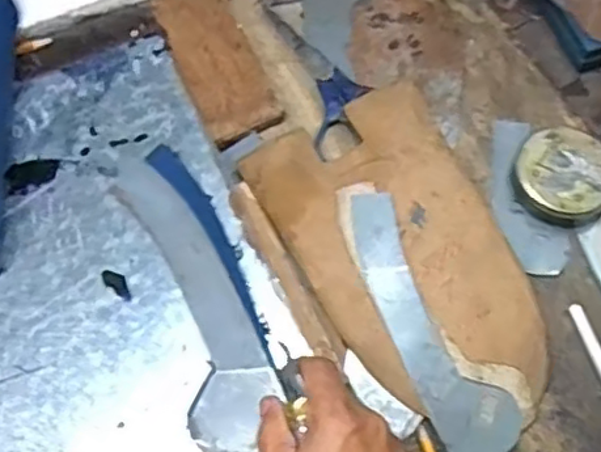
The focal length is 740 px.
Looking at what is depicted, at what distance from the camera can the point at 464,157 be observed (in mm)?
577

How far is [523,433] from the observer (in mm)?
491

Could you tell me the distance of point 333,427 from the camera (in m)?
0.404

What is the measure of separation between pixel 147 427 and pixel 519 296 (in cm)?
26.8

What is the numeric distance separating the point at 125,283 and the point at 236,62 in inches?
7.70

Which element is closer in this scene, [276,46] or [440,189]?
[440,189]

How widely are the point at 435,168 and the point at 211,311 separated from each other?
0.199 meters

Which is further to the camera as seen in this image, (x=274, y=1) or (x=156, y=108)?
(x=274, y=1)

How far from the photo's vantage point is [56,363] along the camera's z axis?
0.502 metres

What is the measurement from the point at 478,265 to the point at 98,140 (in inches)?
11.62

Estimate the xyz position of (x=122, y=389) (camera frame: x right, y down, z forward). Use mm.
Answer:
(-115, 106, 493)

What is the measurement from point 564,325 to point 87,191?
1.169 ft

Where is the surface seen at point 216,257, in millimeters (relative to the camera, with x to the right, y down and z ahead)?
(-57, 22, 519)

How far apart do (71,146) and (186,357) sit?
185mm

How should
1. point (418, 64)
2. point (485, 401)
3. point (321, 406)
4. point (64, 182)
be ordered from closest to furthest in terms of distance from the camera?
point (321, 406), point (485, 401), point (64, 182), point (418, 64)

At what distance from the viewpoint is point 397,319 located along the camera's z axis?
20.58 inches

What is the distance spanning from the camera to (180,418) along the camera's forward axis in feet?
1.589

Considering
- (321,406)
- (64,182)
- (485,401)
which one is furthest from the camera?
(64,182)

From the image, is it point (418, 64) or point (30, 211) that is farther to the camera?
point (418, 64)

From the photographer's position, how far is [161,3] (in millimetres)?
609

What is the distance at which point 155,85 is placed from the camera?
1.903ft

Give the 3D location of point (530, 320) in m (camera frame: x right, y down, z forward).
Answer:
(0.164, 0.067, 0.517)

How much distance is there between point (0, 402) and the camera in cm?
49.3
